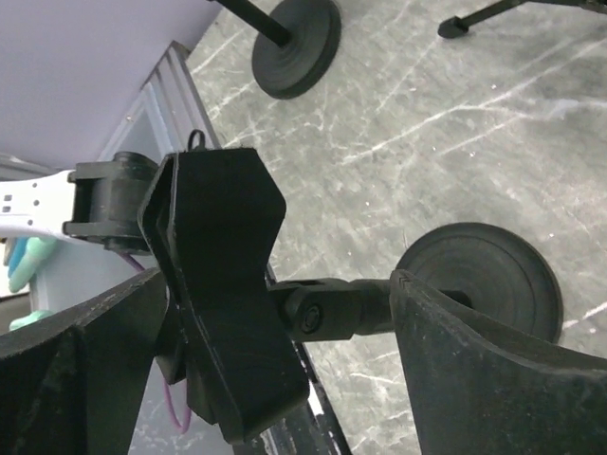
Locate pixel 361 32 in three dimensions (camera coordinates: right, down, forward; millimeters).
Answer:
(53, -178, 376)

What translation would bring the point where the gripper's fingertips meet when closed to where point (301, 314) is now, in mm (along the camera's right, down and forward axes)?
(9, 13, 0)

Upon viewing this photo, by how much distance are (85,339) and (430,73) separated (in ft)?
1.036

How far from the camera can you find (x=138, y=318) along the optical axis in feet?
0.396

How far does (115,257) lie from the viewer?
1.985 feet

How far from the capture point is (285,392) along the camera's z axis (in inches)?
4.38

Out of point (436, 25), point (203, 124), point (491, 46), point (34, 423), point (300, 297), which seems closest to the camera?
point (34, 423)

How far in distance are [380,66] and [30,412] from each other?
35.3 centimetres

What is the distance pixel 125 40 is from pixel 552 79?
0.529 metres

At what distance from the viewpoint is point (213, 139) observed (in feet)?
1.623

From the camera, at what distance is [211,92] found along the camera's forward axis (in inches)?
20.15

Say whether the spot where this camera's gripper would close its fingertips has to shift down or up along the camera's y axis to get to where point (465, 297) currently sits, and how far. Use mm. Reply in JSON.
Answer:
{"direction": "down", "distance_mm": 28}

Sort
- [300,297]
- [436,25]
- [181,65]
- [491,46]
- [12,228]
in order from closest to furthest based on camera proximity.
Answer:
[300,297], [491,46], [436,25], [12,228], [181,65]

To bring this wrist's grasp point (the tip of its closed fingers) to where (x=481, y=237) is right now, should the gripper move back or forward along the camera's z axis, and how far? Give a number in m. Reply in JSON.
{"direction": "forward", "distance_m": 0.127}

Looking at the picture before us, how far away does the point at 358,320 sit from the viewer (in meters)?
0.168

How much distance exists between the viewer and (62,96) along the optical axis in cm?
58.9

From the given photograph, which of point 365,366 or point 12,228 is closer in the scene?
point 365,366

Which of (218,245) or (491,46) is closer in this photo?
(218,245)

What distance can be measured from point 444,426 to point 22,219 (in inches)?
15.42

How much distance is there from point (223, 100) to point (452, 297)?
0.357 m

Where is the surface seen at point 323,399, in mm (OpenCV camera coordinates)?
(17, 145, 348)

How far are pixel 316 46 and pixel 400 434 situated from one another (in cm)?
33.9

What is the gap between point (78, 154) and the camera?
67.8 centimetres

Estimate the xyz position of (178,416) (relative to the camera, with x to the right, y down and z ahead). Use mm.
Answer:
(-139, 210, 453)

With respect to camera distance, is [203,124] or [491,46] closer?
[491,46]

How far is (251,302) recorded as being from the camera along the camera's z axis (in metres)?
0.121

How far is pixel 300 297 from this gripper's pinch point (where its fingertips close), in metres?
0.011
